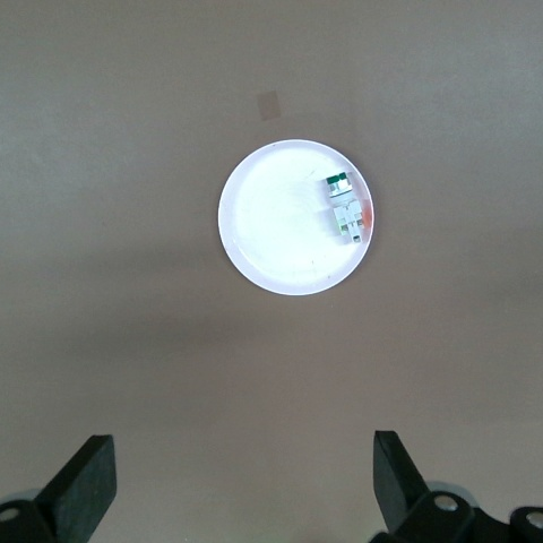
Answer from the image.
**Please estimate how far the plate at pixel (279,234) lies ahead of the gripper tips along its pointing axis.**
15.2 inches

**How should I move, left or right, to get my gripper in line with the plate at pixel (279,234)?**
right

